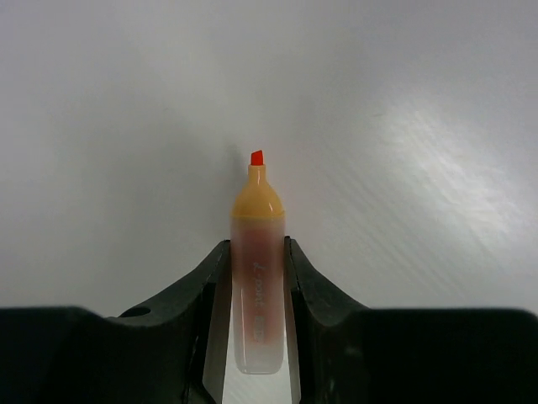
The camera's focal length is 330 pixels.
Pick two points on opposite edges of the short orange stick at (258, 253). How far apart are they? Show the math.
Physical span ≈ 10.3 cm
Endpoints: (258, 151), (258, 374)
Span in pixels = 374 − 151 = 223 px
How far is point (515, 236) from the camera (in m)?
0.156
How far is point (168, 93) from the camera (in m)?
0.157
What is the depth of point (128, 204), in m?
0.167
